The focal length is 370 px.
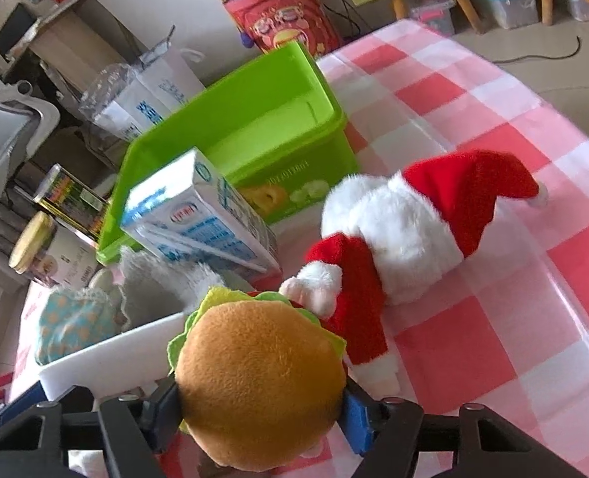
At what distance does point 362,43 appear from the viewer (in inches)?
17.45

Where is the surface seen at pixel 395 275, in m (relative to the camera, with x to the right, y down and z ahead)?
(0.051, 0.017, 0.182)

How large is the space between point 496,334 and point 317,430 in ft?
0.42

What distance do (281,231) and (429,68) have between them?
23.6cm

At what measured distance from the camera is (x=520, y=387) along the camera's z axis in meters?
0.15

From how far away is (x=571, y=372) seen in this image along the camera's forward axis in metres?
0.14

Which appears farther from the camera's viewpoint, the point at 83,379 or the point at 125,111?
the point at 125,111

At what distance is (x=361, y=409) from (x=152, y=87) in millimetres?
1180

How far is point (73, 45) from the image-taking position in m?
1.08

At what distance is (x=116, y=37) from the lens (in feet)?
4.10

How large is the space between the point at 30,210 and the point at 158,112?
3.026 ft

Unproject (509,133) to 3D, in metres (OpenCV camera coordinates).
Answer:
(0.169, -0.088, 0.250)

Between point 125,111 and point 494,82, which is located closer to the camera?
point 494,82

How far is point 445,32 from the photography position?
0.90m

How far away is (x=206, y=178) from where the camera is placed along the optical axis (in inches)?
8.98

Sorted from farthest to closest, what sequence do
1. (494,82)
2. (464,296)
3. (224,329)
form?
(494,82)
(464,296)
(224,329)

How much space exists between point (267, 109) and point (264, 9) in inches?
26.71

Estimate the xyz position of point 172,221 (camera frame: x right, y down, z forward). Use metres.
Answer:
(-0.078, -0.013, 0.231)

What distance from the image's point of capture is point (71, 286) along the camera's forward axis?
404 millimetres

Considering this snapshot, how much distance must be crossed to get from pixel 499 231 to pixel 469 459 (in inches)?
7.32

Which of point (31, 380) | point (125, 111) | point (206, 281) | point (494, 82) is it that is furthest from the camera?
point (125, 111)

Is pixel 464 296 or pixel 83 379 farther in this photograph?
pixel 464 296

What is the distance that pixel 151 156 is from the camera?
0.46 m
